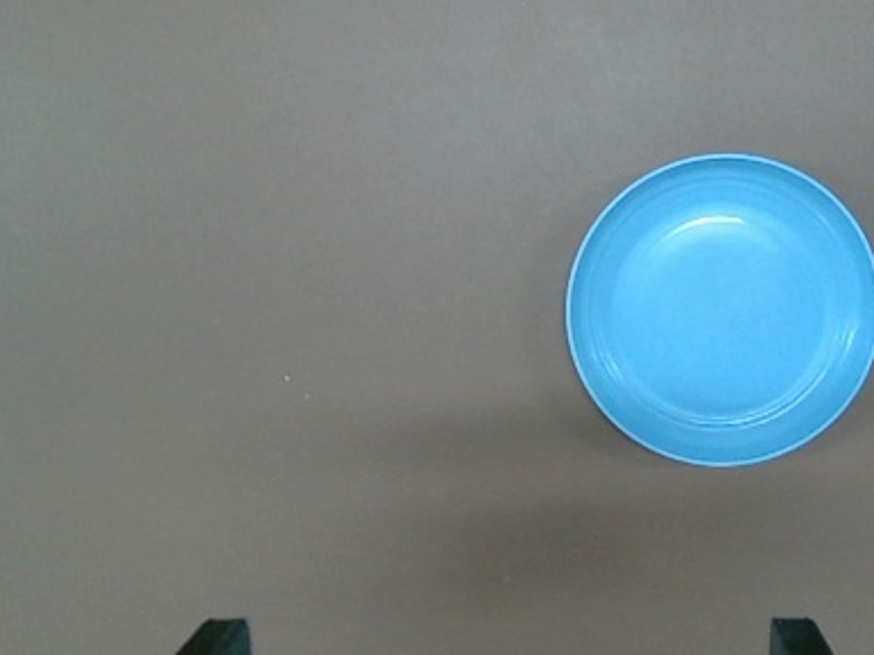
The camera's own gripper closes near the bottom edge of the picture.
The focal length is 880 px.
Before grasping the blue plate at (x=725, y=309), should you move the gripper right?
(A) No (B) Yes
B
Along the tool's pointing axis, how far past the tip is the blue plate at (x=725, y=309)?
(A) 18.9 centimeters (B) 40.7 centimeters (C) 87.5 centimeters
B
